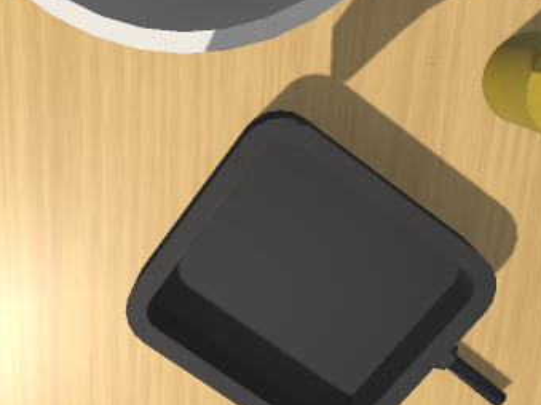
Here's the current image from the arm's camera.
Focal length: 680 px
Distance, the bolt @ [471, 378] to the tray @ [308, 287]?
I'd say 6.4 cm.
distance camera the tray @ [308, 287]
Roughly 22.6 cm from the viewpoint.
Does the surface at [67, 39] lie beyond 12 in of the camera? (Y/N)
N
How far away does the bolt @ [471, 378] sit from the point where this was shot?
It's roughly 23.1 cm from the lens.
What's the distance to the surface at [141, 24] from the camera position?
The depth is 10.0 cm.
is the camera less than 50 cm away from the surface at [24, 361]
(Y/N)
Y
